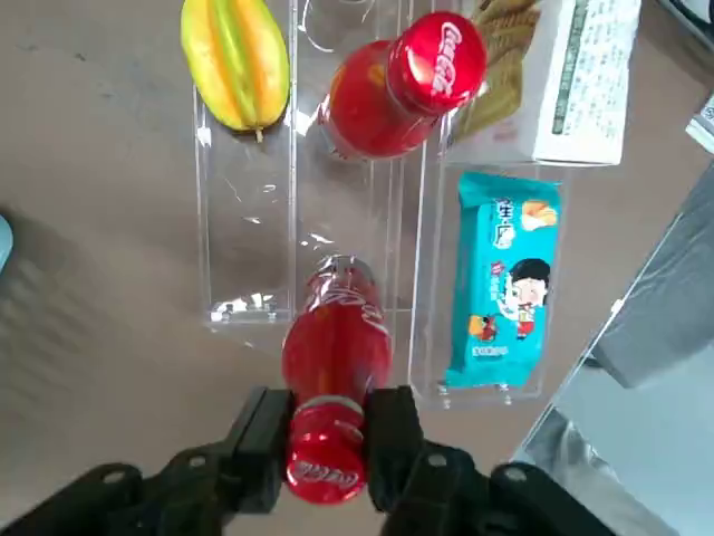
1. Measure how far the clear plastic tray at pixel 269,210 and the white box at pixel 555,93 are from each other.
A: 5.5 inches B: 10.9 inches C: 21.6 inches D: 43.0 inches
B
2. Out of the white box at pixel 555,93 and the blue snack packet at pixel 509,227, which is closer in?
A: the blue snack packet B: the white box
B
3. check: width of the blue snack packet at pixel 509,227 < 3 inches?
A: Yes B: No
A
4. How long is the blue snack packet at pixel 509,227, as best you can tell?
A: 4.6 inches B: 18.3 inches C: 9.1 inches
A
